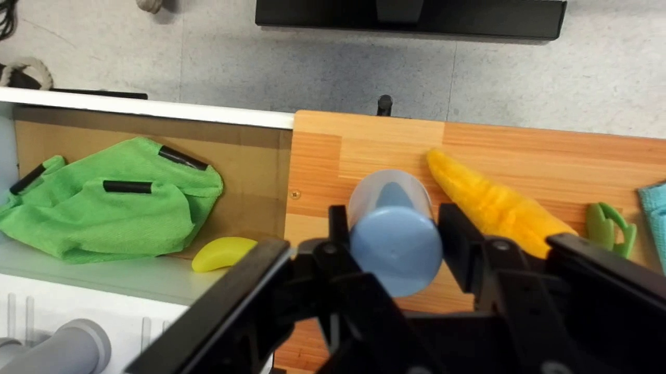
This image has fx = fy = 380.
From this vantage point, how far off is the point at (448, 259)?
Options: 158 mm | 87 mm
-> 158 mm
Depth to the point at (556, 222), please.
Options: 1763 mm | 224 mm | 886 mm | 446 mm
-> 224 mm
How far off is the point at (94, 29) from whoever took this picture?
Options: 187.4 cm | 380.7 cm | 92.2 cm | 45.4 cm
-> 92.2 cm
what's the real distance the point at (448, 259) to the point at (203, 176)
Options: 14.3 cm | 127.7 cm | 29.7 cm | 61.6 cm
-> 29.7 cm
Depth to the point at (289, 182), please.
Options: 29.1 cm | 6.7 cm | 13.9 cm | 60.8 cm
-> 29.1 cm
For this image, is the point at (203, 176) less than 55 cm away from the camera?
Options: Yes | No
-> Yes
